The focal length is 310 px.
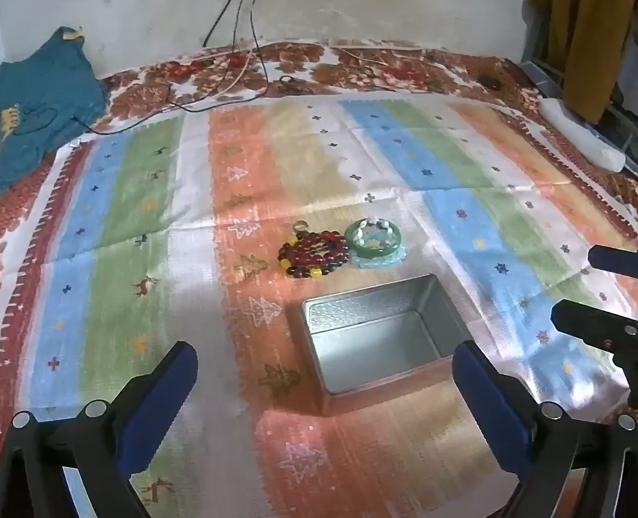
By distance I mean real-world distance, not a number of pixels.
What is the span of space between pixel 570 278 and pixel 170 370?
1.792ft

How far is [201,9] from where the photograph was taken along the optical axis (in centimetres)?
71.7

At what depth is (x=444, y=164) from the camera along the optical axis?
1.836 feet

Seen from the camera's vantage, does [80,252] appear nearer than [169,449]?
No

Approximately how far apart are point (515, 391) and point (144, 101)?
933 millimetres

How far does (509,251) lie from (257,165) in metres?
0.436

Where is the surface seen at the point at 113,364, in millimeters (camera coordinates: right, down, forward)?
(-221, 113, 271)

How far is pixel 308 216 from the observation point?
44.0 cm

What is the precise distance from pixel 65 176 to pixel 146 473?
1.953 feet

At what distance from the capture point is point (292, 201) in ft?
1.497

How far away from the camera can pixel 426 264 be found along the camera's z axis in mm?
393

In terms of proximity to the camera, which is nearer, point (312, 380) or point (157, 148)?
point (312, 380)

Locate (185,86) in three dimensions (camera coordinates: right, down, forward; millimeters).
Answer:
(-375, -481, 725)

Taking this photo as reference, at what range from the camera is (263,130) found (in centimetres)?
58.9

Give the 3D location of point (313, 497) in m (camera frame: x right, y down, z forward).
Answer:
(-0.005, 0.197, 0.204)

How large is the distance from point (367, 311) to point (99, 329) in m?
0.309

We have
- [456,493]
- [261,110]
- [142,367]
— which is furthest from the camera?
[261,110]

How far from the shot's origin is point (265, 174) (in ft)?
1.633

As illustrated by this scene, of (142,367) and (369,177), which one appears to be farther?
(369,177)

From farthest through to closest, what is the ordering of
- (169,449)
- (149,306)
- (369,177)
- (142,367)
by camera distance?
1. (369,177)
2. (149,306)
3. (142,367)
4. (169,449)

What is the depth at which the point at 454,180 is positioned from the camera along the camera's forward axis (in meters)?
0.523

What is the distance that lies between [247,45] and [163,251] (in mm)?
836

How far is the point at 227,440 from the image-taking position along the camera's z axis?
0.774 ft
